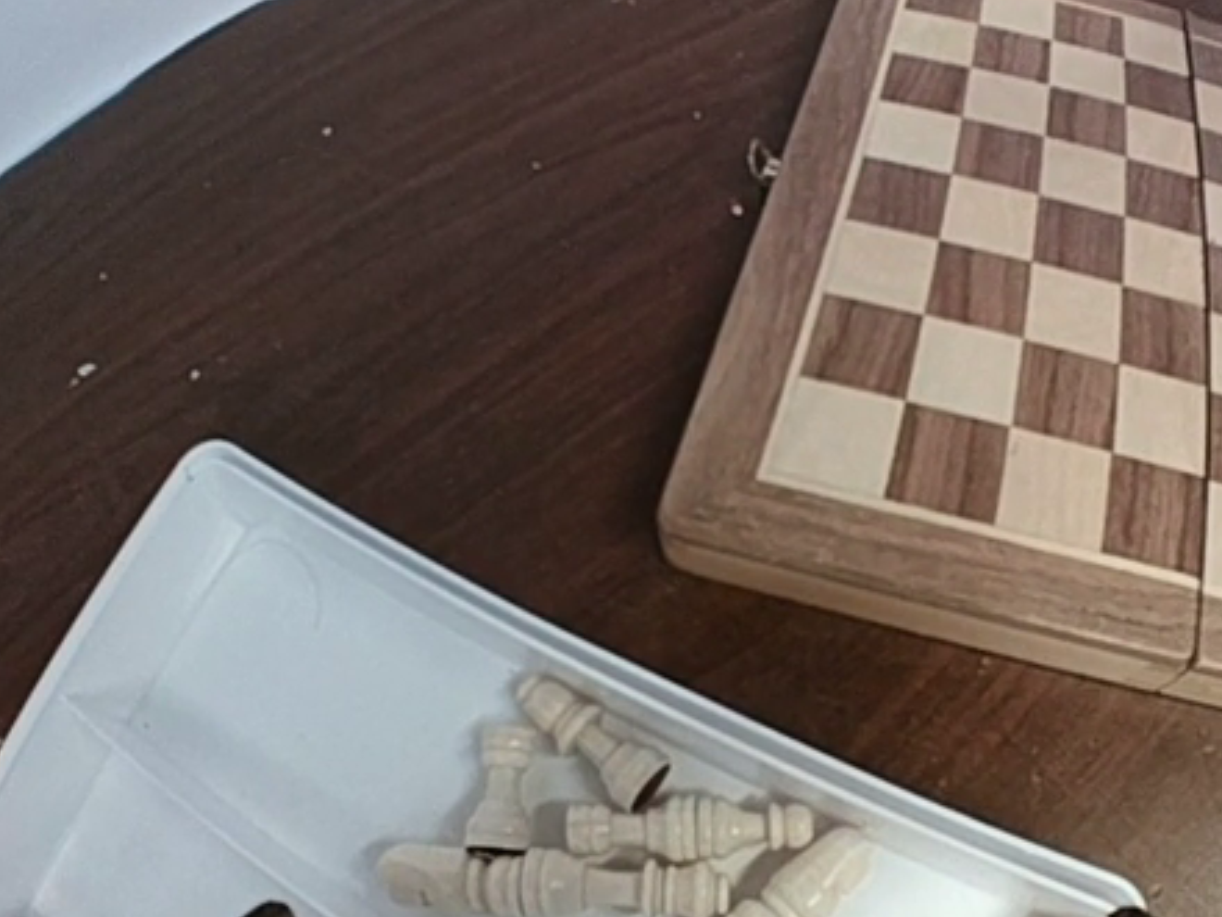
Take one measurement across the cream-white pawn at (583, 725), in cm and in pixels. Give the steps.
Actual size ≈ 4.3 cm
Edges: (532, 676), (655, 793)
Size in pixels = √((655 - 532)² + (793 - 676)²) = 170 px
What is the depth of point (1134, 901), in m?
0.172
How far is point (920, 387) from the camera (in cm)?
25.0
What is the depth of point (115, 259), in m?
0.330
